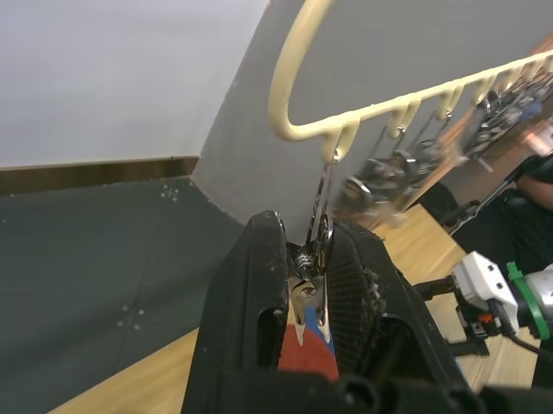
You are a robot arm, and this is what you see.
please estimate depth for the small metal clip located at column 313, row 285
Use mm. 101 mm.
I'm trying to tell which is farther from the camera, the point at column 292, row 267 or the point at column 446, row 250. The point at column 446, row 250.
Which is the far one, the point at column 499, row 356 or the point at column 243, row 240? The point at column 499, row 356.
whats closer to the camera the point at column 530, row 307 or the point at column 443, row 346 The point at column 443, row 346.
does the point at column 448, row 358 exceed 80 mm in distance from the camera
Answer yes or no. No.
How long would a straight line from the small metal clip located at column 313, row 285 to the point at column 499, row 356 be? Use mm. 428 mm.
